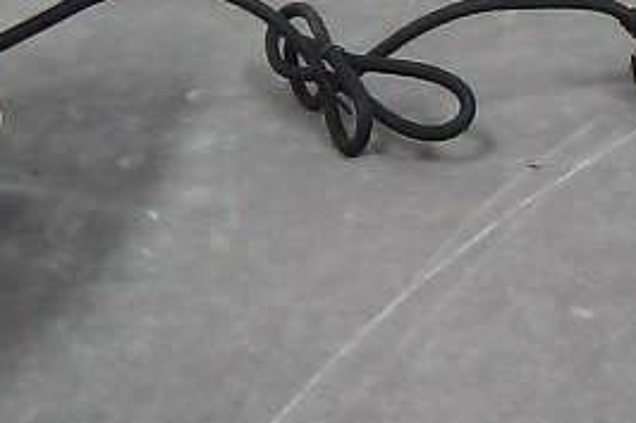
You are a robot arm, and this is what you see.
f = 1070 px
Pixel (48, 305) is 0.0 cm above the table.
